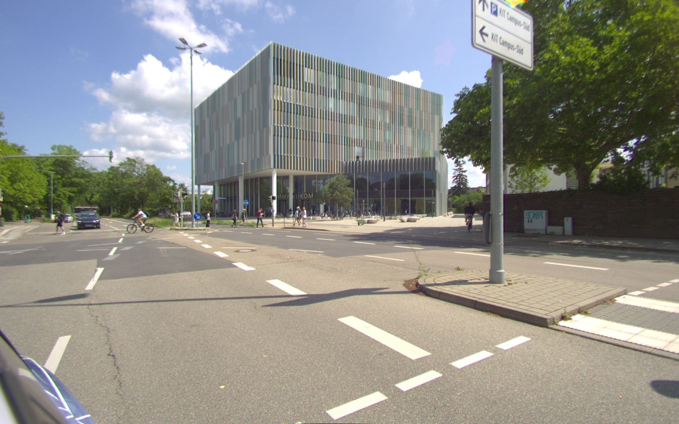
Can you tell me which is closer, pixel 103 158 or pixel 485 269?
pixel 485 269

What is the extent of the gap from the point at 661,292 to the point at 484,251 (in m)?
7.26

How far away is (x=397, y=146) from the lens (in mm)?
74310

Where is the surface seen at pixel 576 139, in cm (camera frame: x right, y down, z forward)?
(1297, -374, 1892)

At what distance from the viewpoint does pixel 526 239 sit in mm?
18736

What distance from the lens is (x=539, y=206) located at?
66.8 feet

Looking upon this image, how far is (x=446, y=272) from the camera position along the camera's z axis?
7.30 m

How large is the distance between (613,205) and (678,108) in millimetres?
5050

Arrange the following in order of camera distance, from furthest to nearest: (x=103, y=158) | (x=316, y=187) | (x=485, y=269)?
(x=316, y=187) → (x=103, y=158) → (x=485, y=269)

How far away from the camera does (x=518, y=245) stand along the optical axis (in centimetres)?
1621

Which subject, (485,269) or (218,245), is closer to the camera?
(485,269)

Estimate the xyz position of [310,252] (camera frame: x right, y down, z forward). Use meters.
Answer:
(-0.83, 1.41, 12.25)

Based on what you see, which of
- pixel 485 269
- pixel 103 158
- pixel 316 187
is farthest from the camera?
pixel 316 187

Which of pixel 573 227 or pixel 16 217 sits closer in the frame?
pixel 573 227

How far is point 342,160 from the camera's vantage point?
215 ft

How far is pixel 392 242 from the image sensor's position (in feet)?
59.1

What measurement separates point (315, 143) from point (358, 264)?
180ft

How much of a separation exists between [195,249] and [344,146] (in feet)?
177

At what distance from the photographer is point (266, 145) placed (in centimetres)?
5837

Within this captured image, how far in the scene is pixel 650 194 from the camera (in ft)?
54.5

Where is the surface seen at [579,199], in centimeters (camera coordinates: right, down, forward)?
(1309, -60, 1885)

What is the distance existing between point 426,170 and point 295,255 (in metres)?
52.7

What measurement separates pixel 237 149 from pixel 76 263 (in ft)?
197
